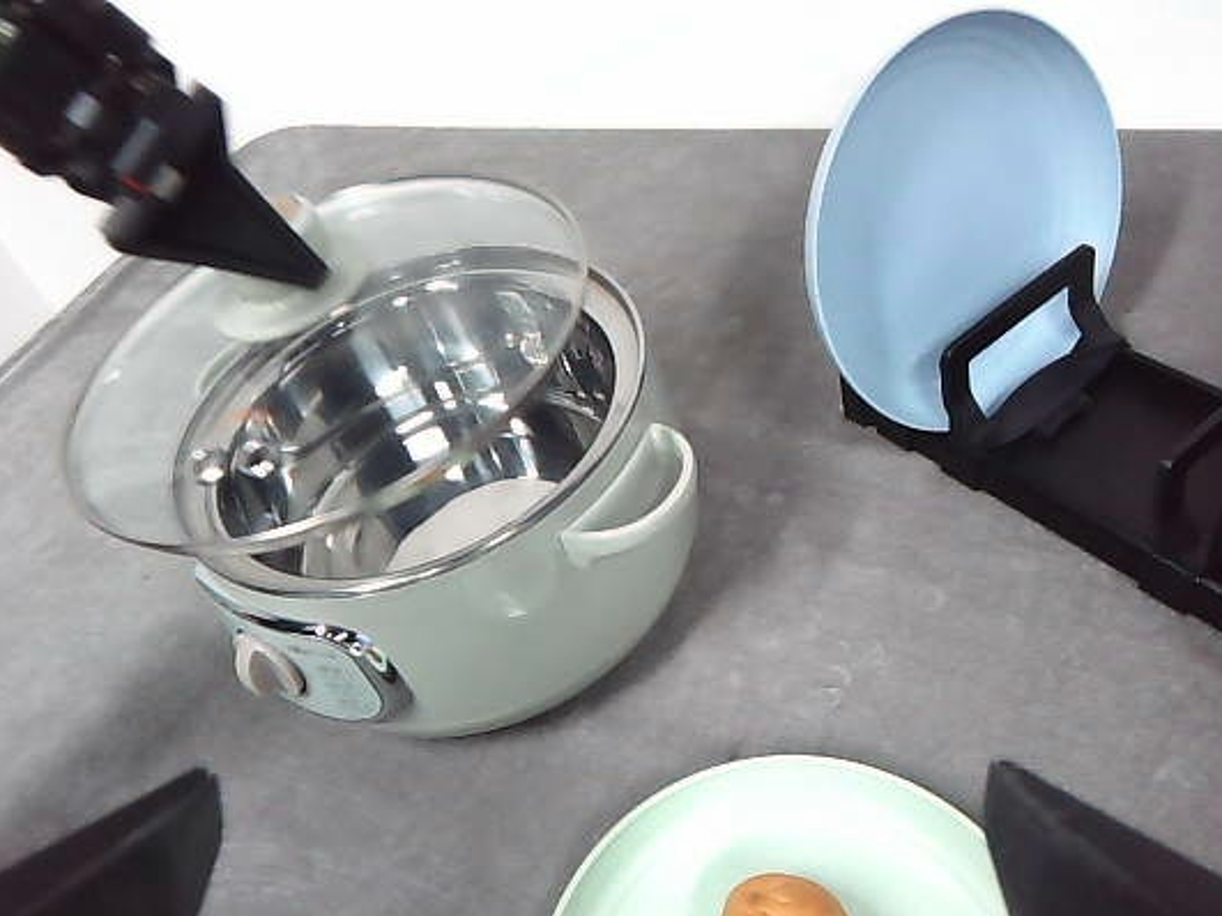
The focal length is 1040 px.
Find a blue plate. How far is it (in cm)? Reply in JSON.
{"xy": [967, 171], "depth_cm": 53.5}
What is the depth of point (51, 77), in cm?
37.6
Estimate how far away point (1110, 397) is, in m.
0.557
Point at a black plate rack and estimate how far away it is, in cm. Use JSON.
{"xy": [1172, 477], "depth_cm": 44.2}
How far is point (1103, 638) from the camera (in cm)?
47.6
